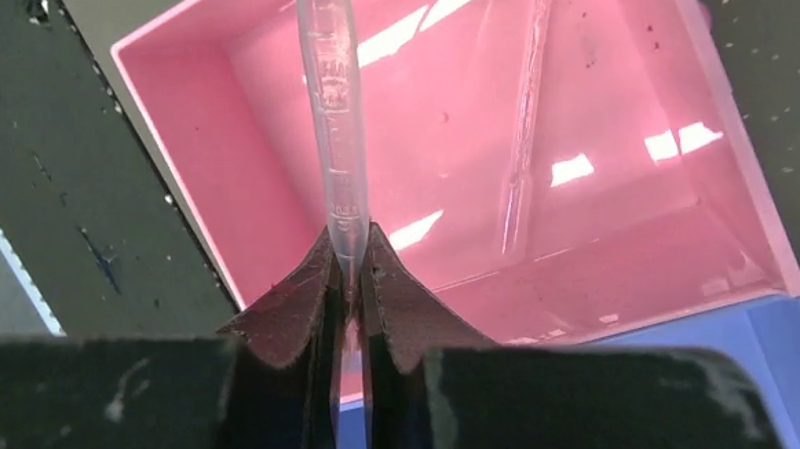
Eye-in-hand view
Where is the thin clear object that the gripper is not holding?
It is lying in the pink bin.
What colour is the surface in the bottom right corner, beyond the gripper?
Blue
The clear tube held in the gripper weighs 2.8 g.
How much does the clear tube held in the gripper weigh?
The tube held in the gripper weighs 2.8 g.
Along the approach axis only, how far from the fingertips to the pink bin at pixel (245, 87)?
approximately 10.5 centimetres
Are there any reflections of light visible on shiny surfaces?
Yes, bright white reflections show on the glossy floor and walls of the bin.
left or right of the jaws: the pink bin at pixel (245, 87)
left
